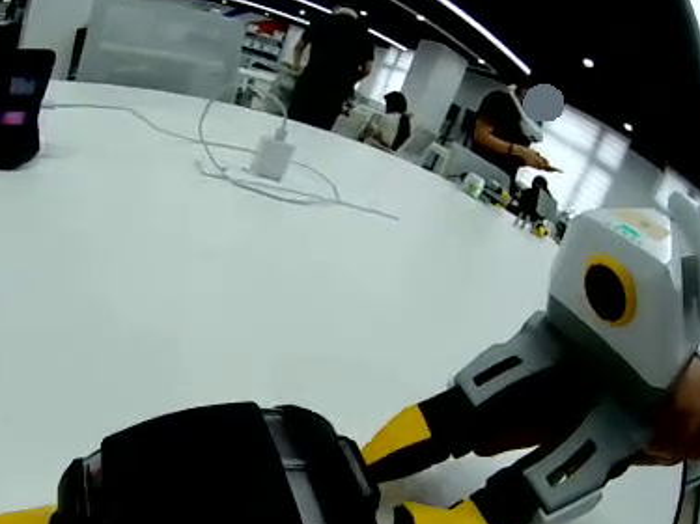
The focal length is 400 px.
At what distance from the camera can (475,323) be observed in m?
0.417

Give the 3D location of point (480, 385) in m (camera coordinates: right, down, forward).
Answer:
(0.065, 0.055, 0.178)

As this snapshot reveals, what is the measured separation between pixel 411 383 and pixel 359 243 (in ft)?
0.700

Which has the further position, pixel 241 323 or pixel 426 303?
pixel 426 303

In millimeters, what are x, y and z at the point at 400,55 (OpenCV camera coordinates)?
(1057, -3517, 6099)

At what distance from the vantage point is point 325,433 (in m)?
0.088

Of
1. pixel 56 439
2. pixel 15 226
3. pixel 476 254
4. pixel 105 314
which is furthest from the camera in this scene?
pixel 476 254

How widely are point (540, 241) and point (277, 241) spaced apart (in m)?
1.373

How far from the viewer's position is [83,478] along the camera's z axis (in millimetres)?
63

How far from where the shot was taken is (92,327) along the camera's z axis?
0.585 ft

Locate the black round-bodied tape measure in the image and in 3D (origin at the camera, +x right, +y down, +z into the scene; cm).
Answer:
(215, 519), at (-2.3, 4.8, 5.9)

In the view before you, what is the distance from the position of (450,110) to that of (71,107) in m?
5.971

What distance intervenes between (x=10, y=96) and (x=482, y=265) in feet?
2.255

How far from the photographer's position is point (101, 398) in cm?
14.6

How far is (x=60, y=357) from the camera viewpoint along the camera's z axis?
0.498 ft

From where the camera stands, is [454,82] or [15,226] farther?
[454,82]

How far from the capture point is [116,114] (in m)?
0.560

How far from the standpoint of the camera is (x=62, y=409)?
0.130 m
